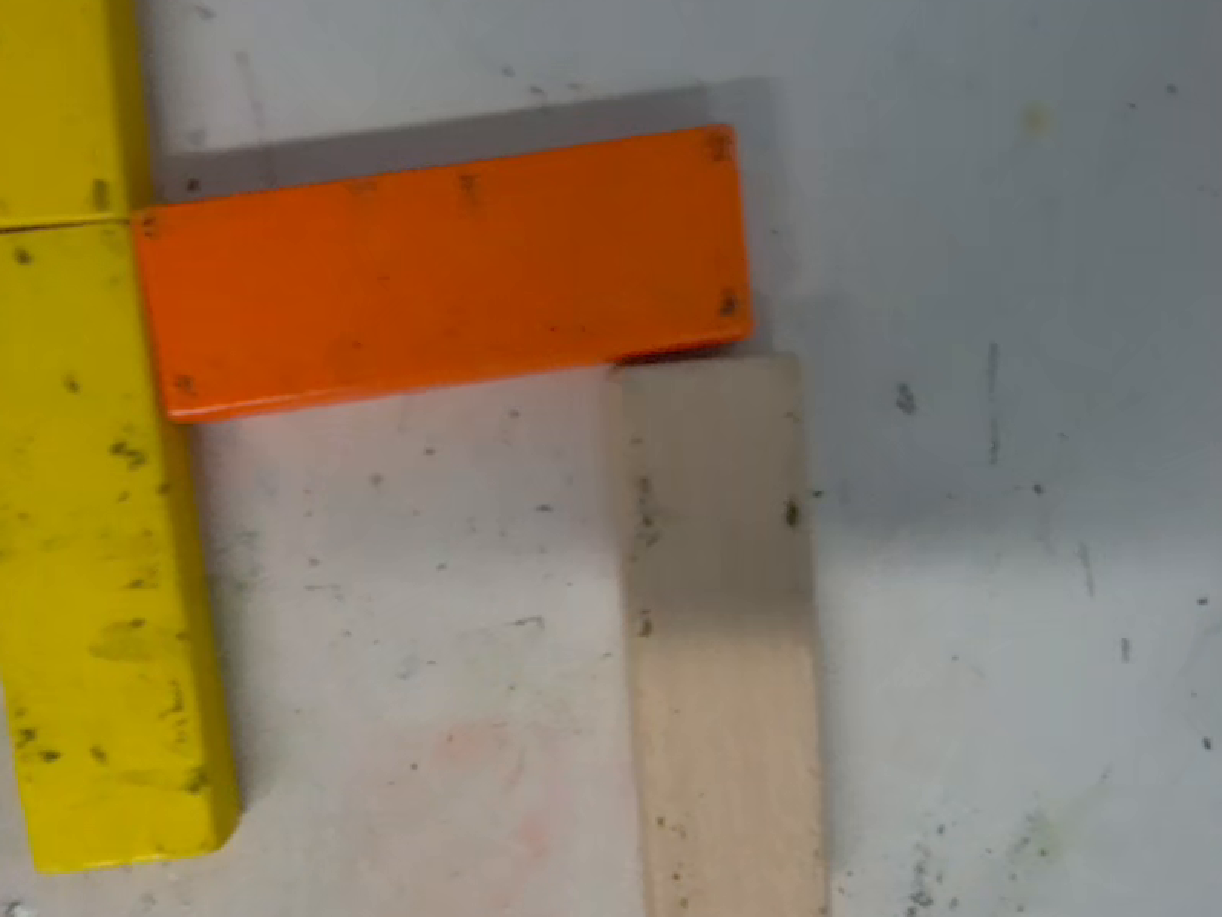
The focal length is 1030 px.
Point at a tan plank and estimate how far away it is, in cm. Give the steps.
Location: (702, 420)
Opposite edges: (629, 664), (816, 652)
Size in the image = sqrt((816 - 629)^2 + (664 - 652)^2) = 187 px
Actual size: about 2.9 cm
Distance = focal length * actual size / size in the image = 1030 * 2.9 / 187 = 16.0 cm
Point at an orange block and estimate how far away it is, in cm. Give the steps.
Location: (375, 287)
Opposite edges: (150, 319), (742, 232)
Size in the image = sqrt((742 - 150)^2 + (319 - 232)^2) = 598 px
Actual size: about 8.9 cm
Distance = focal length * actual size / size in the image = 1030 * 8.9 / 598 = 15.3 cm
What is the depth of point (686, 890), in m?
0.165
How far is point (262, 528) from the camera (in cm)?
17.1
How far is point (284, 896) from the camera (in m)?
0.178
